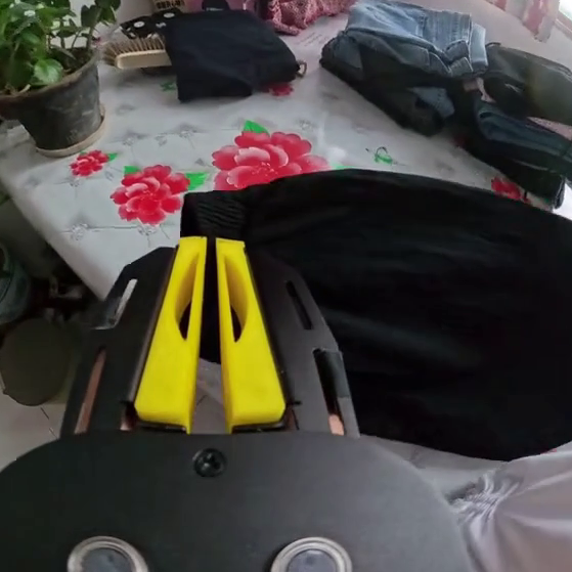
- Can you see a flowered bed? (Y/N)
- Y
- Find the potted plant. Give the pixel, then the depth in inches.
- column 39, row 38, 8.8 inches
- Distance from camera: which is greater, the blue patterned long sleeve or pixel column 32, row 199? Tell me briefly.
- I can't tell, because I don't see any blue patterned long sleeve.
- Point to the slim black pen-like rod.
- I don't see a slim black pen-like rod.
